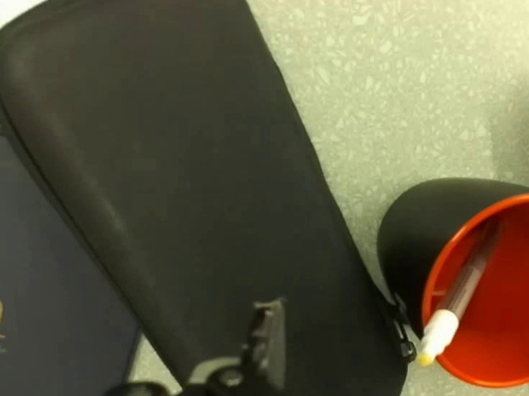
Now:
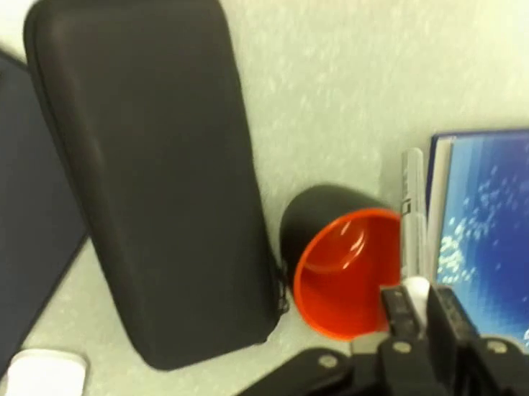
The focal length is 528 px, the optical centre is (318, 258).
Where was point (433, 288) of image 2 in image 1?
moved
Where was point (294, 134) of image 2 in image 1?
[367, 128]
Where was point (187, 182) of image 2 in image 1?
[243, 226]
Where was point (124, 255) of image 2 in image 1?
[185, 344]
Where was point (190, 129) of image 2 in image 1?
[229, 152]
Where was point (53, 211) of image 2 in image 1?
[93, 304]
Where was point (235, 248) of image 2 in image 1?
[328, 298]
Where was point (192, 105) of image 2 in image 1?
[224, 119]
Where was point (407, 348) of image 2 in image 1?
on the gripper
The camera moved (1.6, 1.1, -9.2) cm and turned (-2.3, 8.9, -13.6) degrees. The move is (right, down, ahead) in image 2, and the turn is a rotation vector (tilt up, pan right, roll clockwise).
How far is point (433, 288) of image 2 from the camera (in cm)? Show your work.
Same point in image 1: it moved, so can't triangulate
Estimated depth ≈ 16.7 cm
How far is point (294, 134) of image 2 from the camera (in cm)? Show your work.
Same point in image 1: (367, 128)
Lens distortion: small
With the camera's turn undone = (367, 128) rotated by (2.3, -8.9, 13.6) degrees = (317, 112)
Disparity in x = 317 - 294 = 23 px
Pixels from centre = 317 - 318 = -1 px
Depth = (focal length * move right - pixels from centre * move ahead) / disparity = (528 * 1.6 - (-1) * (-9.2)) / 23 = (844.8 - 9.2) / 23 = 835.6 / 23 = 36.3 cm
